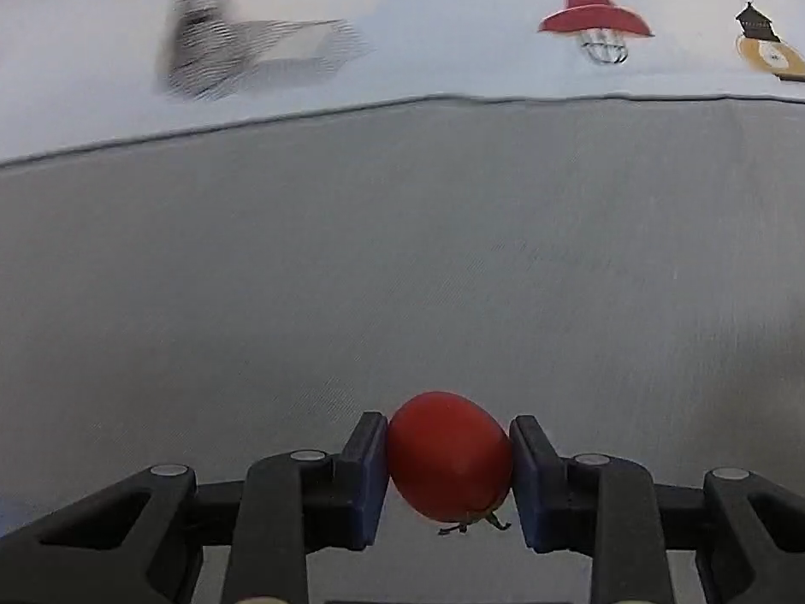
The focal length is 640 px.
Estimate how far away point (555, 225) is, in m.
0.303
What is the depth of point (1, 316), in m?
0.253
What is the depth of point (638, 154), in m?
0.328
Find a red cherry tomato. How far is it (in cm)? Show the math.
Location: (449, 454)
Edge pixels: (449, 393), (449, 523)
Span in pixels = 523 − 393 = 130 px
Actual span ≈ 2.9 cm
Depth = focal length × actual span / span in pixels = 640 × 2.9 / 130 = 14.3 cm
